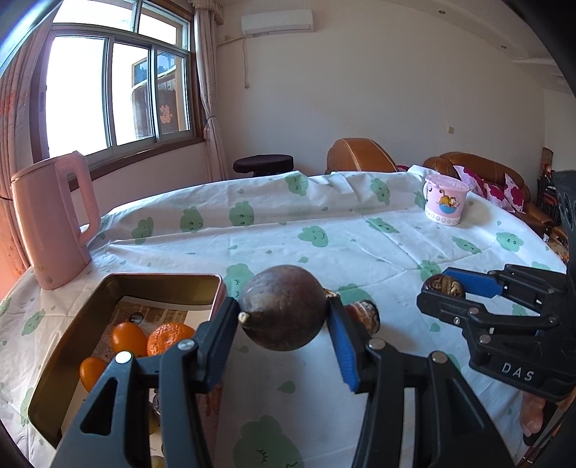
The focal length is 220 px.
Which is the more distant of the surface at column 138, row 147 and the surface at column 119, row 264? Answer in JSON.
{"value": "surface at column 138, row 147"}
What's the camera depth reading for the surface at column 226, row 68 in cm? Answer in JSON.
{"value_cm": 185.0}
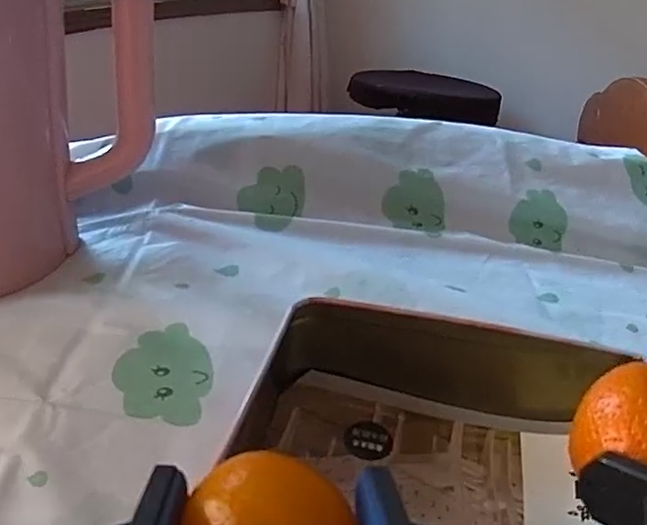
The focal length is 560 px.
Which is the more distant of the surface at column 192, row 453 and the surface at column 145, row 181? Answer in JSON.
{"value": "surface at column 145, row 181"}
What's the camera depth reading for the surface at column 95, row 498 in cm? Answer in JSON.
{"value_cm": 16.8}
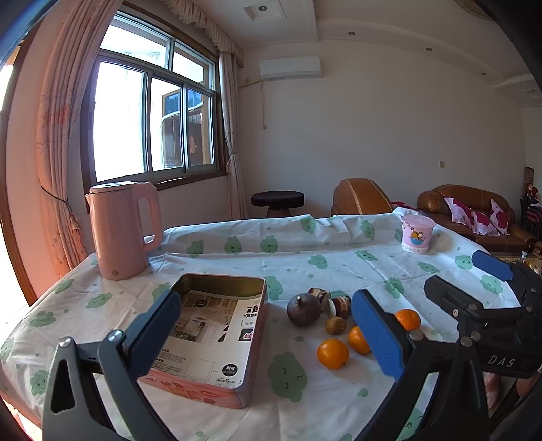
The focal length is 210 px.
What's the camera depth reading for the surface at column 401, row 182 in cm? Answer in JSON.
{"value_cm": 222.2}
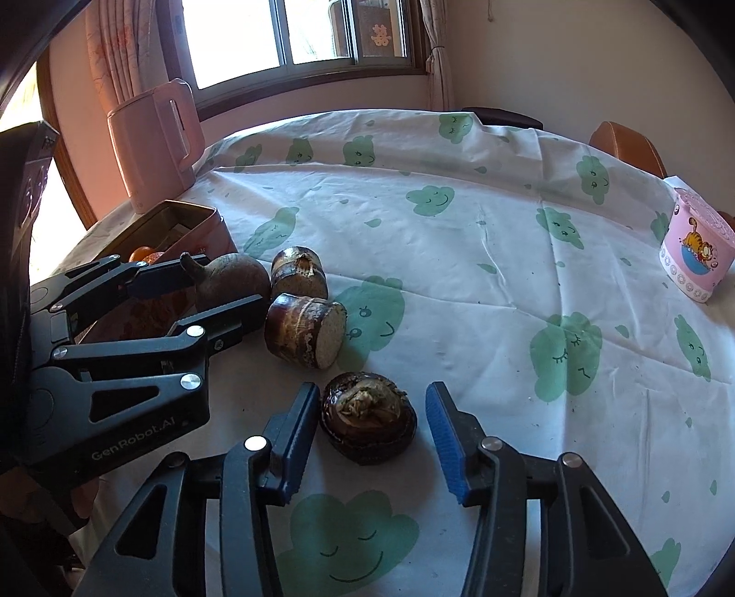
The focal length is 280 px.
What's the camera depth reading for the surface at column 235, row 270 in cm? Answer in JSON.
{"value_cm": 13.5}
